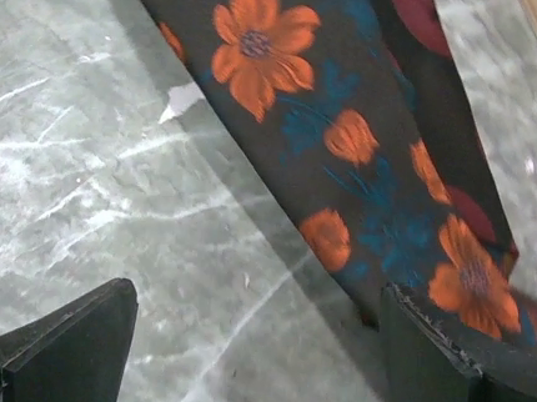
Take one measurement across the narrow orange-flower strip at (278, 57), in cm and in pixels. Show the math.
True size: about 4.1 cm
Edge pixels: (220, 5), (310, 87)
Apparent size = sqrt((310 - 220)^2 + (87 - 5)^2) = 122 px
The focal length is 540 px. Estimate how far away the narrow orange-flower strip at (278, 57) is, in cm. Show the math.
Depth = focal length * true size / apparent size = 540 * 4.1 / 122 = 18.1 cm
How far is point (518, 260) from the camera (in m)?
0.253
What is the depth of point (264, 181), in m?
0.197
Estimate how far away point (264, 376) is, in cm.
22.6
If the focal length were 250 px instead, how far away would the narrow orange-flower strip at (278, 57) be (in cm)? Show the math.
Depth = focal length * true size / apparent size = 250 * 4.1 / 122 = 8.4 cm
